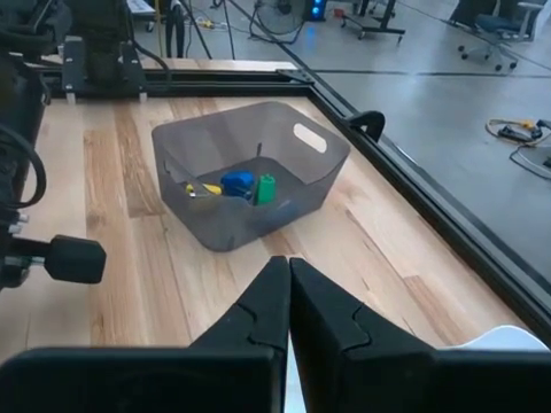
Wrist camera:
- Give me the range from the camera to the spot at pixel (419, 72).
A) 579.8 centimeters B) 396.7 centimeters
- B)
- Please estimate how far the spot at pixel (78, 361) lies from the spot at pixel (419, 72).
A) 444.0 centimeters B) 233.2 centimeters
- A)
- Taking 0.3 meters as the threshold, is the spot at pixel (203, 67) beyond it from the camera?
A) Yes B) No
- A)
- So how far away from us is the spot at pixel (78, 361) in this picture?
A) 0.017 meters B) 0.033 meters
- B)
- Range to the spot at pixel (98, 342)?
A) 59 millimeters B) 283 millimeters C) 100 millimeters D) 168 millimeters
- B)
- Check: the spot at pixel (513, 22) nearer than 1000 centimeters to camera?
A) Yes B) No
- A)
